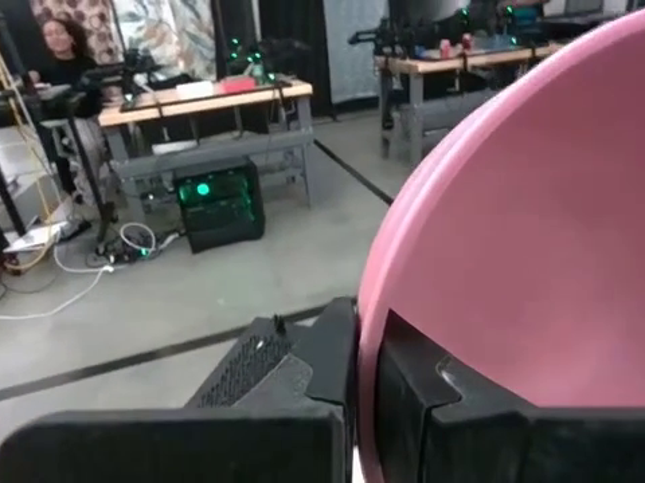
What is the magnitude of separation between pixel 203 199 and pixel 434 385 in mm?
2620

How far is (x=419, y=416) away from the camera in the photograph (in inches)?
2.39

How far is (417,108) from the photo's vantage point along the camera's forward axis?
3.04 m

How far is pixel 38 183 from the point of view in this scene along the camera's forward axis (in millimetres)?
3020

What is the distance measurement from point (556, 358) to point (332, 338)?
9.4 cm

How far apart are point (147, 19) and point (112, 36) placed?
0.866ft

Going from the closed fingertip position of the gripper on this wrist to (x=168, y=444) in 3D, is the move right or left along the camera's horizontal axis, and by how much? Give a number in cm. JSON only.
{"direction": "left", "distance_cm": 2.1}

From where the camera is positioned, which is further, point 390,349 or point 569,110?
point 569,110

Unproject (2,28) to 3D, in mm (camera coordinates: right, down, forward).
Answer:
(-1809, -1202, 2410)

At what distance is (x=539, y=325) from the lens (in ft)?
0.44

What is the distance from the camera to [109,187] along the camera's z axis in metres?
2.91

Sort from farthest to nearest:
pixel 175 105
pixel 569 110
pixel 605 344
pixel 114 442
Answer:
pixel 175 105, pixel 605 344, pixel 569 110, pixel 114 442

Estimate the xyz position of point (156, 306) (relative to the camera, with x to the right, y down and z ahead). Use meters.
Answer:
(-0.821, 0.322, 2.130)

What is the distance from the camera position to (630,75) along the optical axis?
0.10 metres

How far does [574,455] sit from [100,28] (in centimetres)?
353.5

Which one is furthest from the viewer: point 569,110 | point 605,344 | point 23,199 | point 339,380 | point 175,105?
point 23,199

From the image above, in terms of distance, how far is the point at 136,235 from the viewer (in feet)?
8.63

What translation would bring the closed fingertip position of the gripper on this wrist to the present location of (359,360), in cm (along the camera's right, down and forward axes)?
(-0.1, 0.3, -2.5)

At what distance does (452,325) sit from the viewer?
4.71 inches

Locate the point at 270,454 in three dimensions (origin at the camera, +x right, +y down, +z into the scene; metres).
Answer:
(-0.004, 0.018, 0.035)

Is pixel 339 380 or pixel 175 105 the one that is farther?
pixel 175 105

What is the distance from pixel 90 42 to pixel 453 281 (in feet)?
11.44

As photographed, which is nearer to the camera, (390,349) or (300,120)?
(390,349)

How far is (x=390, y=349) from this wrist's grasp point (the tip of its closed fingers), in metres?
0.03

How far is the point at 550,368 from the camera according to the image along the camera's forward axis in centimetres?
13.7

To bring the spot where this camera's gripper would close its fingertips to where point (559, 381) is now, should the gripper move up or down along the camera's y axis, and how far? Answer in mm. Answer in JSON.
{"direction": "down", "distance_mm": 25}

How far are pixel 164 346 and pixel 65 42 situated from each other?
88.43 inches
